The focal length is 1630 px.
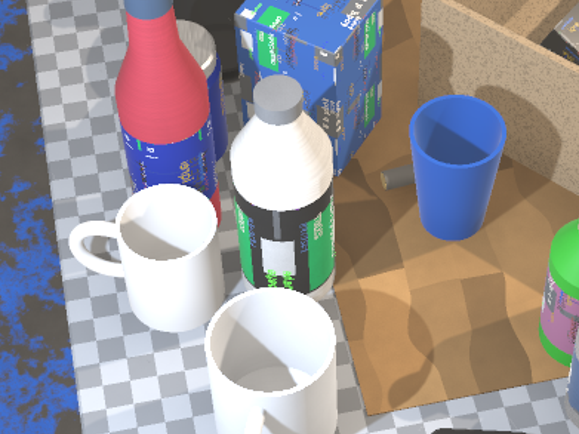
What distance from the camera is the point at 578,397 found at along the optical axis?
102.9cm

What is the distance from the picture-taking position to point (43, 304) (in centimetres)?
195.6

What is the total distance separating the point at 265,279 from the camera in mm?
1093

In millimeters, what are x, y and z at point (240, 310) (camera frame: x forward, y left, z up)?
(1024, 31, -58)

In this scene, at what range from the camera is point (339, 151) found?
1.168 m

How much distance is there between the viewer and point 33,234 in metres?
2.021

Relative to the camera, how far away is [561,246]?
1.018 meters

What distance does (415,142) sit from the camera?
3.554 feet

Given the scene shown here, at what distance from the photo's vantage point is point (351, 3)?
111.3 cm

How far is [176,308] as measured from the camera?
108.9 cm
